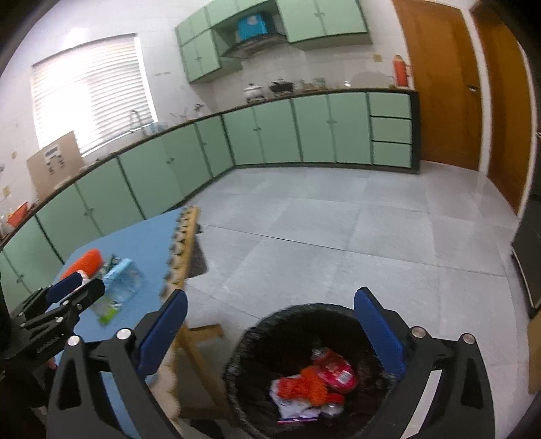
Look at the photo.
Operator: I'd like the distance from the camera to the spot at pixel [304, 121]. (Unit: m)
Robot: 1.75 m
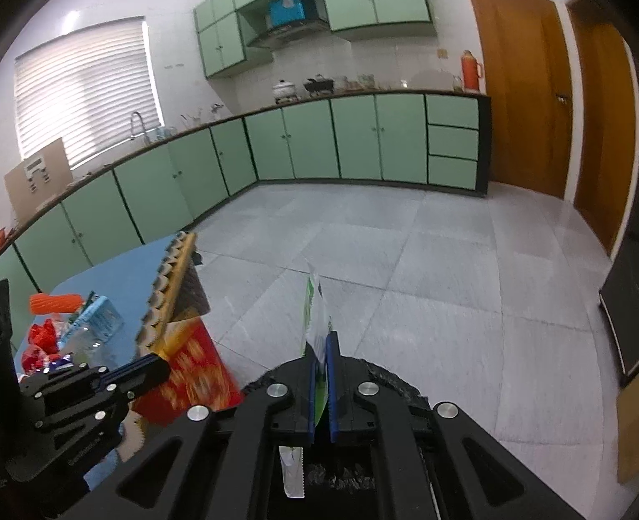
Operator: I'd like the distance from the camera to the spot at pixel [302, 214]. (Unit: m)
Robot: 1.66 m
